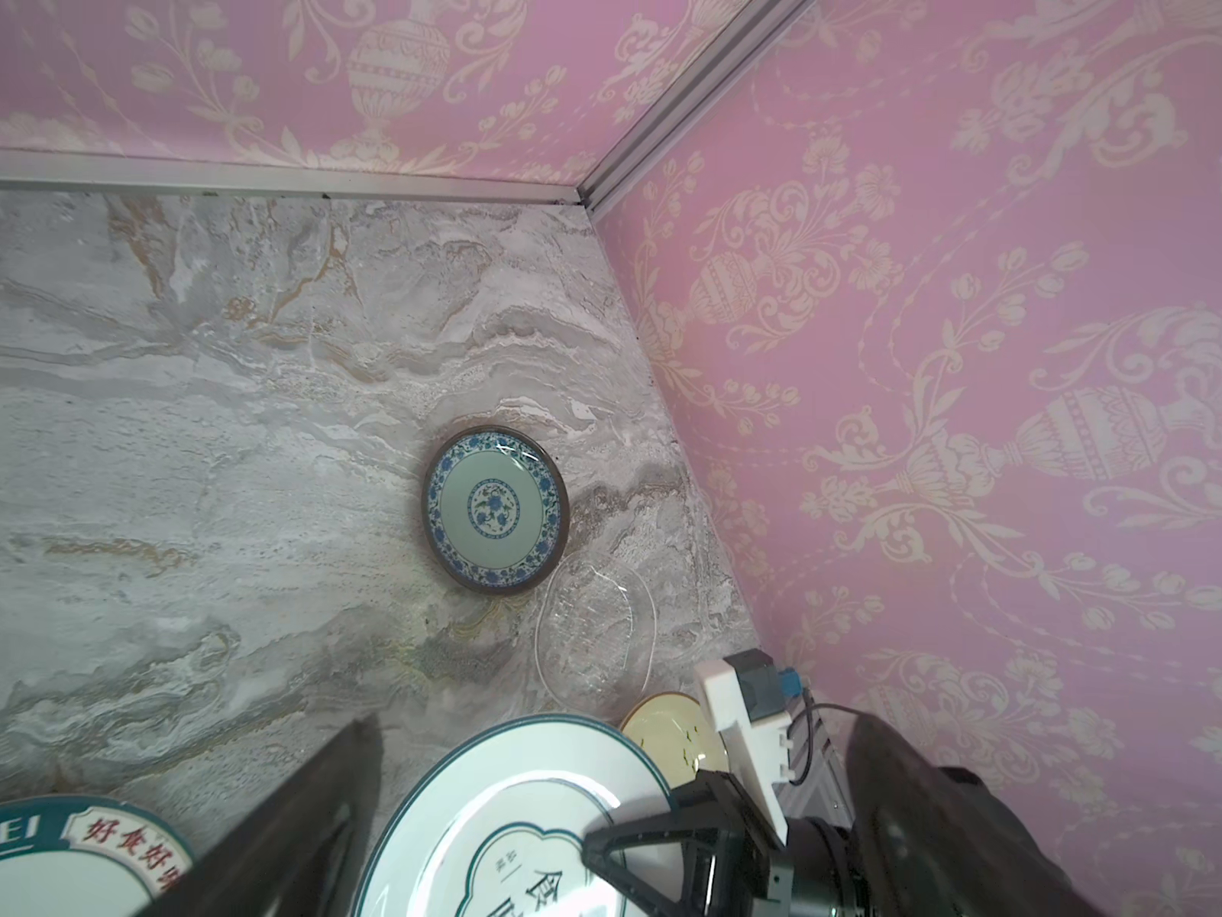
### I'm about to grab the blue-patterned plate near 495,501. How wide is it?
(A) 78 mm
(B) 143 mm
(B)

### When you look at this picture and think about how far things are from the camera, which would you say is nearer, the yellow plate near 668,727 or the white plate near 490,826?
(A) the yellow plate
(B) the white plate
(B)

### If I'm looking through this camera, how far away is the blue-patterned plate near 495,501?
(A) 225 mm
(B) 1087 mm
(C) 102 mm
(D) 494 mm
(D)

